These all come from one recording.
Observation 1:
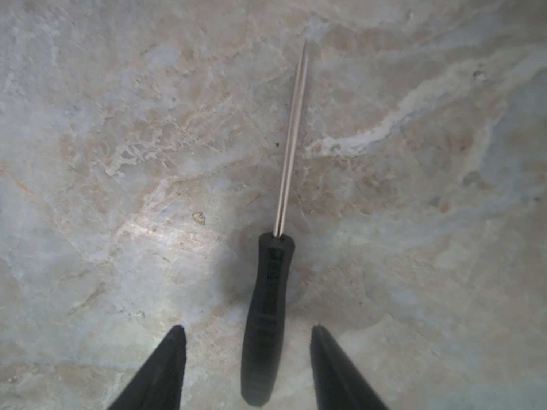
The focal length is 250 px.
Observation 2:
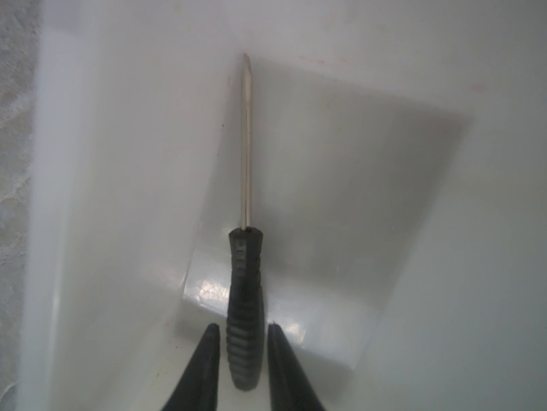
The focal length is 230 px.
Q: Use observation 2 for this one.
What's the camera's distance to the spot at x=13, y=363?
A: approximately 14.8 cm
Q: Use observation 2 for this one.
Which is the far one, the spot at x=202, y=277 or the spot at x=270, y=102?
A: the spot at x=202, y=277
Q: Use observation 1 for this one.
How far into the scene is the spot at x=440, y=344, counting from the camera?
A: approximately 11.8 cm
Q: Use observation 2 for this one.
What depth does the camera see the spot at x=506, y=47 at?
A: approximately 9.6 cm
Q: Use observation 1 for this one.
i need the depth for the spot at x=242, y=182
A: approximately 10.6 cm
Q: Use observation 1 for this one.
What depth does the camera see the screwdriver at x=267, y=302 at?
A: approximately 10.6 cm
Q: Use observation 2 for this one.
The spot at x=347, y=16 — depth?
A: approximately 9.5 cm
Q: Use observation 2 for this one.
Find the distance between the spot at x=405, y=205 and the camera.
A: approximately 10.8 cm
